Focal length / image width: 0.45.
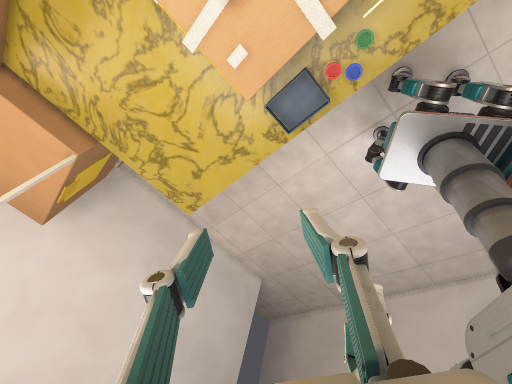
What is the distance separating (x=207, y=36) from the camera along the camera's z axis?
0.562m

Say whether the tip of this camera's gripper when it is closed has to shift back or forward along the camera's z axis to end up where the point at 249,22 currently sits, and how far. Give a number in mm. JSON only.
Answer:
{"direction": "forward", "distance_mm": 358}

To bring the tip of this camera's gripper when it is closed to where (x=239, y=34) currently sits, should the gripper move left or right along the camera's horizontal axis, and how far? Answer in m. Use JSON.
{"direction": "left", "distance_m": 0.037}

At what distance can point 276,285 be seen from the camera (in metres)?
2.770

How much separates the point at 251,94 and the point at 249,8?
17.7 centimetres

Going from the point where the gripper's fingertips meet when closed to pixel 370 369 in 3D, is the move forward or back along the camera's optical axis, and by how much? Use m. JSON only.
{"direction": "back", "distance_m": 0.104}

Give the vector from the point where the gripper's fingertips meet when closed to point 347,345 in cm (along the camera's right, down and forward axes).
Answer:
(17.9, 26.4, 29.9)

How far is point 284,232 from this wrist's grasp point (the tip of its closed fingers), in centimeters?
208.6

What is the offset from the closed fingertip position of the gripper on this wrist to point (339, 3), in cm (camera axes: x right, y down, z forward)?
(16.5, -40.8, 30.3)

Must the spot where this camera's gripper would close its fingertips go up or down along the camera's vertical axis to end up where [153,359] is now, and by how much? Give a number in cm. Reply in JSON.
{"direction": "down", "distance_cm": 2.3}

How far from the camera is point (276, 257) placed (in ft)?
8.068

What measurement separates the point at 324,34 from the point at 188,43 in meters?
0.317

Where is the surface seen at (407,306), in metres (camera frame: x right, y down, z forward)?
(1.391, 1.051, 2.197)

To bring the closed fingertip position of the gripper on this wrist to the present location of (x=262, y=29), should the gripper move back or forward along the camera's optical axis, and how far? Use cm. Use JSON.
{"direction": "forward", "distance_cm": 36.0}

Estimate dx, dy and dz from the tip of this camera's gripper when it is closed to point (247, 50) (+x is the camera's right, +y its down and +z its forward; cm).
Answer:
(-2.0, -36.8, 39.2)

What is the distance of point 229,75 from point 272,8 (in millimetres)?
170

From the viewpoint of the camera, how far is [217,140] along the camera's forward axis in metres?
0.913

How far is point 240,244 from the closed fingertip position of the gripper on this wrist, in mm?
2362

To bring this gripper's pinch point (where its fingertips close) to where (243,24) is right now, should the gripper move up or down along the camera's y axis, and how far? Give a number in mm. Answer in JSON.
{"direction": "up", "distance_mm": 408}

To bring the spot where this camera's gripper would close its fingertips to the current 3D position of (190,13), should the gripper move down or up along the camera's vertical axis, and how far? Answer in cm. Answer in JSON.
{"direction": "up", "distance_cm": 44.1}
